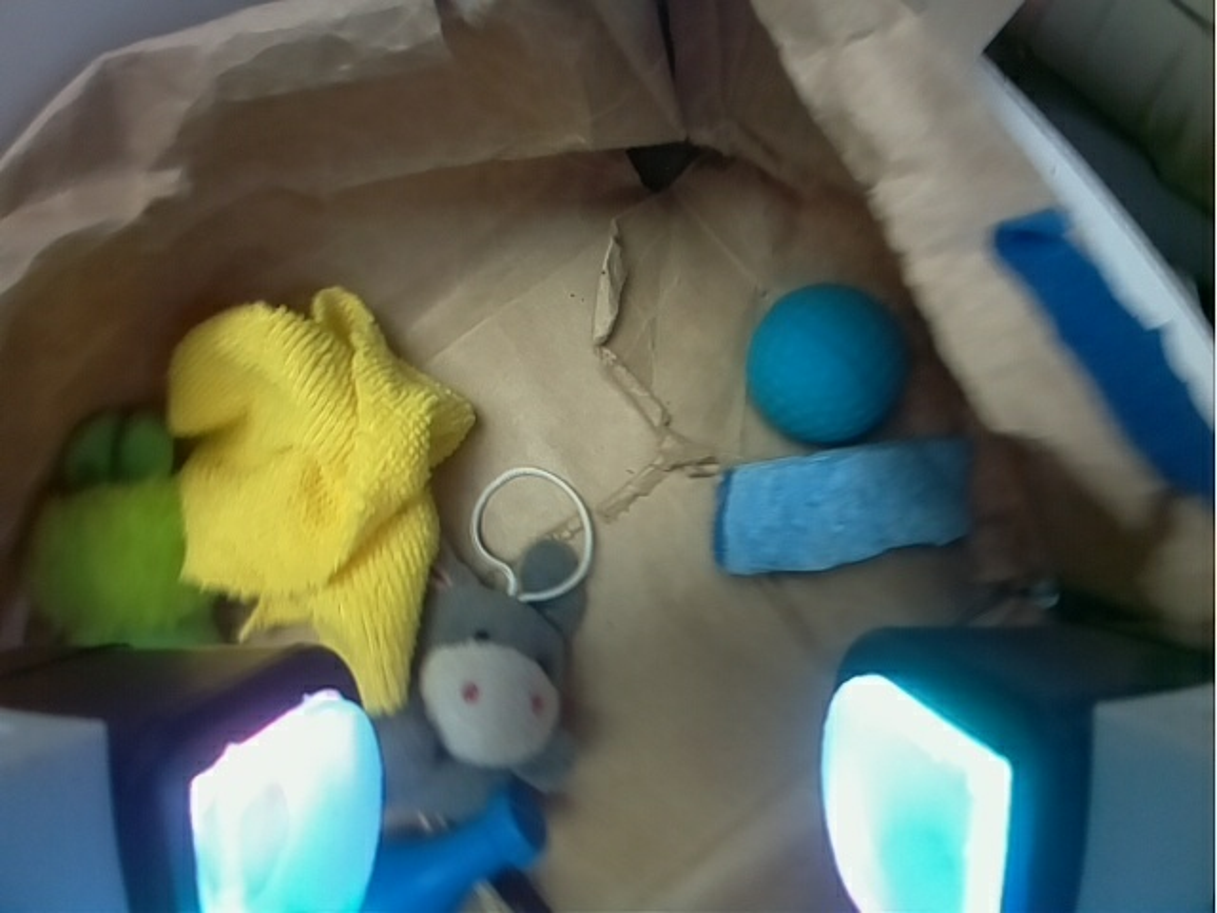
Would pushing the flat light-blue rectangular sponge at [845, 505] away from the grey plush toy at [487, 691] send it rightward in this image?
Yes.
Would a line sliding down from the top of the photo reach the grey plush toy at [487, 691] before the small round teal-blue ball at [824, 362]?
No.
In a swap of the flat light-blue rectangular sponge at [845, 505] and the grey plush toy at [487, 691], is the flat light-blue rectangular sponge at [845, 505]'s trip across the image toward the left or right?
Left.
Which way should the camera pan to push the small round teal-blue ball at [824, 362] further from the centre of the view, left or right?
Left.
